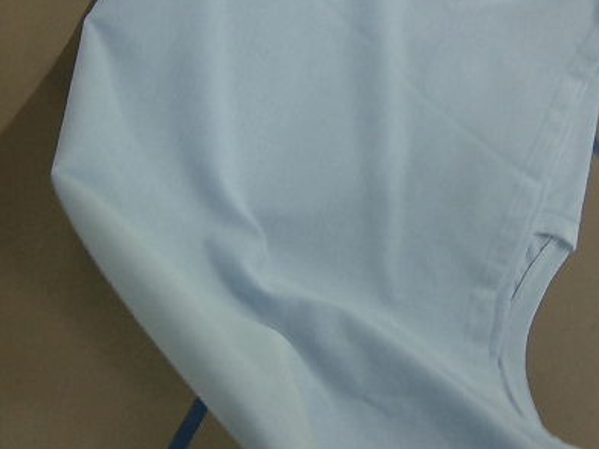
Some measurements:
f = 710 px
depth diff the surface at column 400, row 40 - the surface at column 121, row 407 = 6.7 cm
depth diff the surface at column 329, row 286 - the surface at column 101, row 285 = 7.1 cm
direct distance the surface at column 329, row 286–the surface at column 101, row 285 = 13.5 cm
the surface at column 153, row 353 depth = 36.6 cm
measured depth of the surface at column 169, row 388 = 37.5 cm
viewer distance to the surface at column 185, row 425 = 38.2 cm
